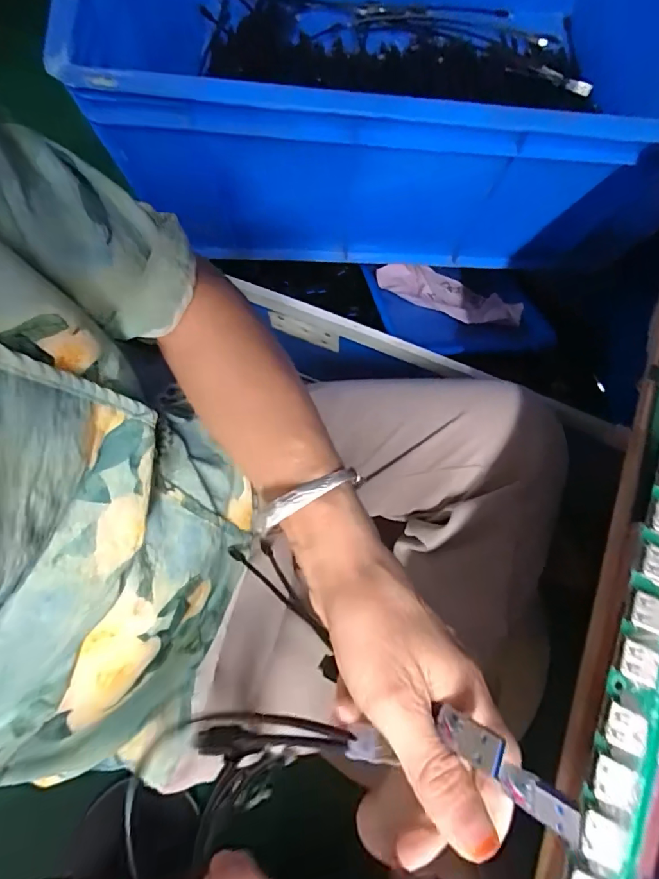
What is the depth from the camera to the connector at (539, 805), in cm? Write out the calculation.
Edge pixels: (499, 772), (580, 833)
True size across the view ≈ 3.6 cm
Size in the image = sqrt((580 - 499)^2 + (833 - 772)^2) = 101 px
Focal length ≈ 470 px
Depth = focal length * true size / size in the image = 470 * 3.6 / 101 = 16.8 cm
